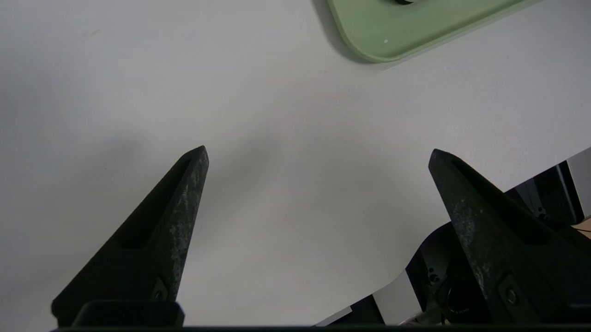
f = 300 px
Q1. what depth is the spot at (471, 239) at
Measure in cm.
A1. 9.4

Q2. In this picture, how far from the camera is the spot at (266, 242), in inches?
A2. 8.8

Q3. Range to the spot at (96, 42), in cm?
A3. 19.0

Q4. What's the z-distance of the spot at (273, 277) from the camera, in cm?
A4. 22.8

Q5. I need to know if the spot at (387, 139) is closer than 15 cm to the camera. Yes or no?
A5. No.

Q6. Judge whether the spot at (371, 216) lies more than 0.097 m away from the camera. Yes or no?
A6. Yes.

